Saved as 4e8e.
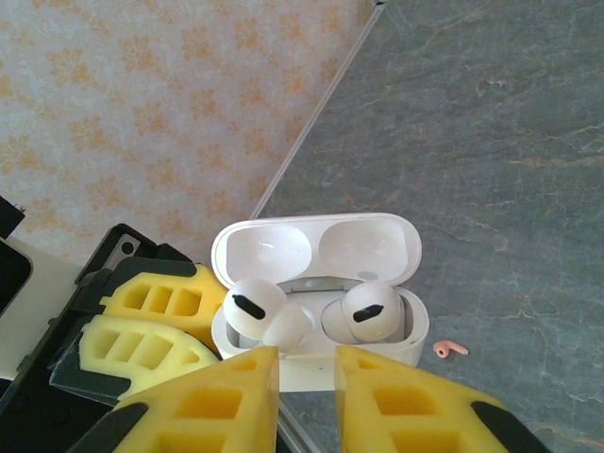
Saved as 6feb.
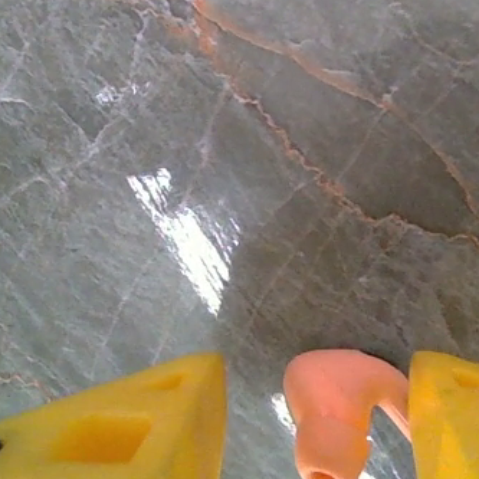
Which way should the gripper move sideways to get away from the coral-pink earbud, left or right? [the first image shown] Left.
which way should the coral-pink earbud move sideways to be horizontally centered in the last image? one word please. Left.
